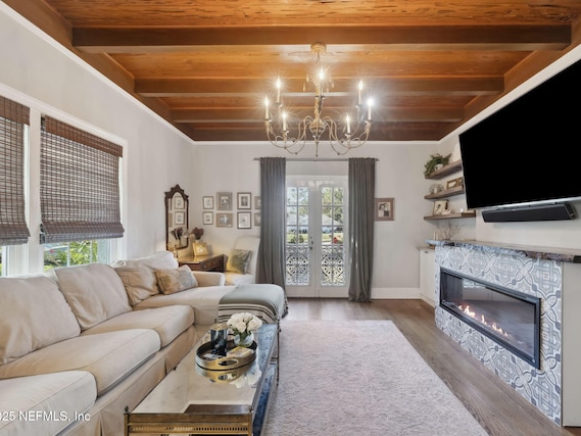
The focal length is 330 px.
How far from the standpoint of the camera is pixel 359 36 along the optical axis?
2568 millimetres

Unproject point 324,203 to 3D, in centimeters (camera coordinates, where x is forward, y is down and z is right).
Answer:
(554, -25, 58)

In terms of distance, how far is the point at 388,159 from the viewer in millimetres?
5440

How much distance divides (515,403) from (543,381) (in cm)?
27

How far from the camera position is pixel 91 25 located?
268 centimetres

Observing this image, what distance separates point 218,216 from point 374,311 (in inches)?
116

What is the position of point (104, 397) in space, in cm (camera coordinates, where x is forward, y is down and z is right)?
(187, 101, -104)

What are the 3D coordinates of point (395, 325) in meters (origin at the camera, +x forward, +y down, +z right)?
(4.00, 1.33, 1.31)

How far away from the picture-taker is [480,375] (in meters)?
2.67

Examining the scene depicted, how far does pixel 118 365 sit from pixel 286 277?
12.4ft

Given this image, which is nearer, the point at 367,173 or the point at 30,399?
the point at 30,399

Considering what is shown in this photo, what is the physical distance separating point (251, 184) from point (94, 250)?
274 centimetres

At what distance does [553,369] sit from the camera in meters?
2.06

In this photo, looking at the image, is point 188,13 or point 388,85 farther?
point 388,85

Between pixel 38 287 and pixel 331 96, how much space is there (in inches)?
130

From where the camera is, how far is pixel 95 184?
3.19m

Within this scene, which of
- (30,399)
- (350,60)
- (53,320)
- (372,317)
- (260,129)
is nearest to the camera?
(30,399)

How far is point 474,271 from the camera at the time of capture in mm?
3108

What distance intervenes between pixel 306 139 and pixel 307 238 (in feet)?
5.44

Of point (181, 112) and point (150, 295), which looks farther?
point (181, 112)

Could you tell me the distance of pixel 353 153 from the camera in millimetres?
5454

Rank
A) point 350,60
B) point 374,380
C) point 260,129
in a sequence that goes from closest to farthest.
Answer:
point 374,380, point 350,60, point 260,129

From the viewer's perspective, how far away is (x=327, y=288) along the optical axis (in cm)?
556
